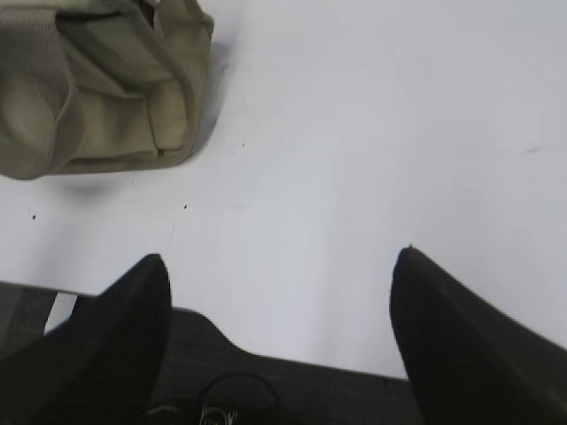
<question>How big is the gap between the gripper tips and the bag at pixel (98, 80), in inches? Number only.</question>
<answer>10.8</answer>
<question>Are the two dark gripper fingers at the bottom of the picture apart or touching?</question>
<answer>Apart</answer>
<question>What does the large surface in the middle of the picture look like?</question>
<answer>A plain white tabletop</answer>
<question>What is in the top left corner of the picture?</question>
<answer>A khaki cloth item, likely a bag</answer>
